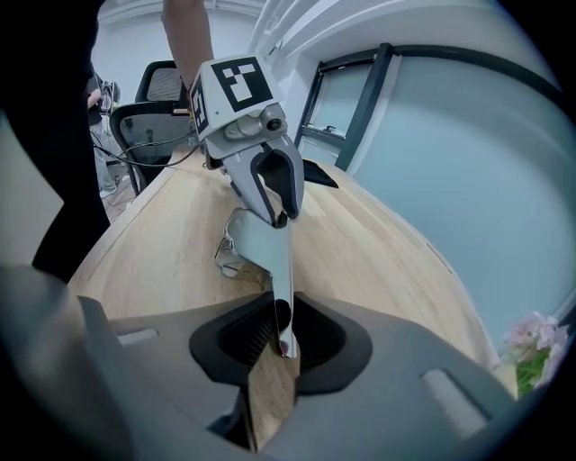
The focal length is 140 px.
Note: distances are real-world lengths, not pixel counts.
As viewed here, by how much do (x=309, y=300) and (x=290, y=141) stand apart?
18.4cm

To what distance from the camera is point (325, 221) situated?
232 mm

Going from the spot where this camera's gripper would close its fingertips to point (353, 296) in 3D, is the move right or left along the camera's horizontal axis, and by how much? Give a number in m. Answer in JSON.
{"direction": "right", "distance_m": 0.080}

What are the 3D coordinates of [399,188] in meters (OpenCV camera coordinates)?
(0.699, -0.238, 0.686)

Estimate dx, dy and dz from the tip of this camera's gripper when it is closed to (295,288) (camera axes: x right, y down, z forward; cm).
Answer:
(1.6, 0.7, 1.8)

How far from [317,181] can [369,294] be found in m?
0.331

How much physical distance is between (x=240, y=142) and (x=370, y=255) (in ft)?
0.783

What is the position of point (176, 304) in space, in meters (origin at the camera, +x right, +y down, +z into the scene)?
(-0.088, 0.062, 0.082)

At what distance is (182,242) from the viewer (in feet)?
0.412

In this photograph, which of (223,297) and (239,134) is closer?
(223,297)

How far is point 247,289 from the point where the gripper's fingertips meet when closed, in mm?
29

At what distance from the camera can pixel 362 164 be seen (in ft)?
3.031

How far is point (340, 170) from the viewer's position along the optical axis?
2.213 feet

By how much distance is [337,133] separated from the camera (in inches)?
42.94

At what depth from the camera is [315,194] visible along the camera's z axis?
12.48 inches

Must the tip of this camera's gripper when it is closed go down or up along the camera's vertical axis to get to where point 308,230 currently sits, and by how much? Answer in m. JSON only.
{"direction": "up", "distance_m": 0.048}

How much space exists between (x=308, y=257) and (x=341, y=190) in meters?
0.320

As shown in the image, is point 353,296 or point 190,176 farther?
point 190,176

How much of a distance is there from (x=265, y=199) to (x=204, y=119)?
107mm

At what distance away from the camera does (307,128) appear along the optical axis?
1.401m

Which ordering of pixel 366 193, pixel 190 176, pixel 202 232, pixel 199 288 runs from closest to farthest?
pixel 199 288 → pixel 202 232 → pixel 190 176 → pixel 366 193

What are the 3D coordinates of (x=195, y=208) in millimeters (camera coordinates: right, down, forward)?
(-130, -26, 171)

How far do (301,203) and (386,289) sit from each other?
16.5 centimetres

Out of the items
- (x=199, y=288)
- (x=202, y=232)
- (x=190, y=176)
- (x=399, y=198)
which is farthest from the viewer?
(x=399, y=198)

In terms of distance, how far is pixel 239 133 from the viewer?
0.121 m

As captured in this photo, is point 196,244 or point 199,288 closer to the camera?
point 199,288

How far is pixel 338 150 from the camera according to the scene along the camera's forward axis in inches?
41.66
